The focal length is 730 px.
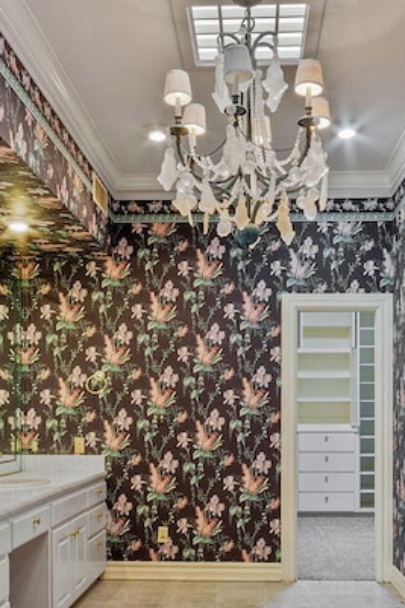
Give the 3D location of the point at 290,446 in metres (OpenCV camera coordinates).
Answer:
(0.63, 1.03, 5.17)

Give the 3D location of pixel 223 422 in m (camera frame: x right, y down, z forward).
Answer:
(0.16, 0.87, 5.23)

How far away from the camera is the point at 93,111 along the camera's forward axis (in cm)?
417

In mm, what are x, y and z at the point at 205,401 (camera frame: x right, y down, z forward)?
(24, 716, 5259)

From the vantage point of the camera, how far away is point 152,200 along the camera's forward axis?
5.43m

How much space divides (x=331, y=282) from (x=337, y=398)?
3.05 meters

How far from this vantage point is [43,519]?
12.4 ft

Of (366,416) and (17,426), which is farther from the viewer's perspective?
(366,416)

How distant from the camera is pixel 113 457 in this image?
17.2 ft

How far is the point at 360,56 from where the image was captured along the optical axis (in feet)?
11.4

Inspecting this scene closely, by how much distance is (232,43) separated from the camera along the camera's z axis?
3109 mm

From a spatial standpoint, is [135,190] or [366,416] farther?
[366,416]

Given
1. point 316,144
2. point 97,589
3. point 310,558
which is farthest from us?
point 310,558

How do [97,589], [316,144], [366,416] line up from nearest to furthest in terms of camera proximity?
1. [316,144]
2. [97,589]
3. [366,416]

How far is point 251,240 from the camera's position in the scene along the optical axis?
5385 millimetres

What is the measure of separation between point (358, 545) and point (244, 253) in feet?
9.56

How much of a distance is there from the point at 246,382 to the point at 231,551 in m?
1.22

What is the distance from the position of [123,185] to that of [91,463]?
1.96 m

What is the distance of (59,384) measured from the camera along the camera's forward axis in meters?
5.34

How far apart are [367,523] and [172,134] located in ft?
18.3

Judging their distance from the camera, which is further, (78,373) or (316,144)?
(78,373)

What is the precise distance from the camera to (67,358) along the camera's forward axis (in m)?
5.36

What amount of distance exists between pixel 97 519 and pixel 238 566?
1075 millimetres
